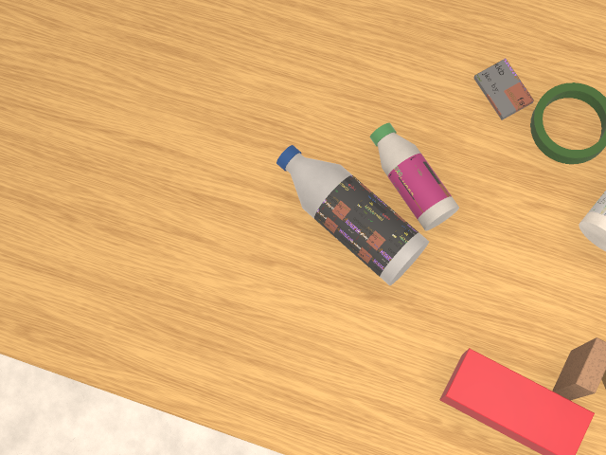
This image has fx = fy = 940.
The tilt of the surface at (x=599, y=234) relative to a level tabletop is 90 degrees.
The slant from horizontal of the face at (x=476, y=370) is 0 degrees.
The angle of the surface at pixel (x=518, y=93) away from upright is 90 degrees.
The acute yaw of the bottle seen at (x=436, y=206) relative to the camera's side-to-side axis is 58 degrees.
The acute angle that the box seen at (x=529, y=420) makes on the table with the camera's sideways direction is 28 degrees.
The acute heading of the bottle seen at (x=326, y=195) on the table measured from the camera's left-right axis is 43 degrees.
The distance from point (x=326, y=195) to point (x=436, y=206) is 5.1 inches.
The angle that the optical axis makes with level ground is 76 degrees.
